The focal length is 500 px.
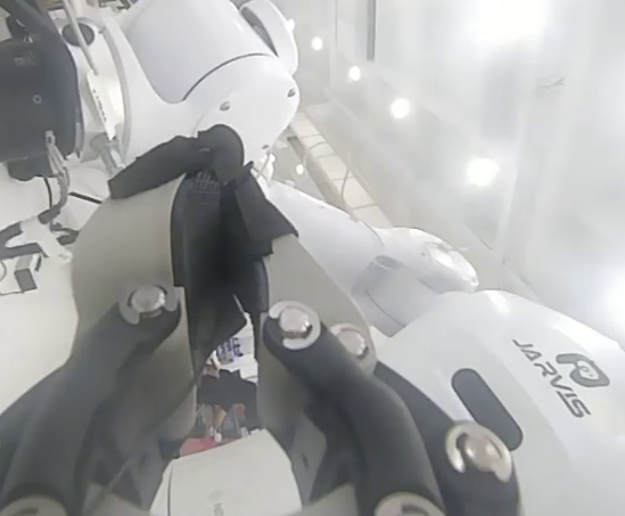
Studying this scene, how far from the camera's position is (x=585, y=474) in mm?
390

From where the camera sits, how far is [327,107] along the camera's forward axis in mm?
7356

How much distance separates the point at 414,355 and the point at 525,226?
5230mm

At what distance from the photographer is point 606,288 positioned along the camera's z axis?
488.1cm

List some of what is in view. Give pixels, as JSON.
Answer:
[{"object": "black zip tie", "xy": [221, 215]}]

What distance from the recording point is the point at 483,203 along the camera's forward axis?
18.605 ft

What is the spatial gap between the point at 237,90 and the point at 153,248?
171 mm

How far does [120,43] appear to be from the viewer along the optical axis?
0.223 meters

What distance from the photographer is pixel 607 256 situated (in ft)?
15.625

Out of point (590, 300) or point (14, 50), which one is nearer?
point (14, 50)

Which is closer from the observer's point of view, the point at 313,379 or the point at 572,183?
the point at 313,379

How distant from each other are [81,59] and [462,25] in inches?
223.90

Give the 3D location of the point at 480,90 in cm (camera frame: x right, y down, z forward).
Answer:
(161.7, -171.6, 522.6)

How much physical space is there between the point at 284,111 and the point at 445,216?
238.35 inches

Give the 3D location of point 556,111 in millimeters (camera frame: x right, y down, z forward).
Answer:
(2047, -1323, 4677)

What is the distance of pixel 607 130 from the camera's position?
14.401ft

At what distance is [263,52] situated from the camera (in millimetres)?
266

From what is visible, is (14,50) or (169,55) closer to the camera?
(14,50)
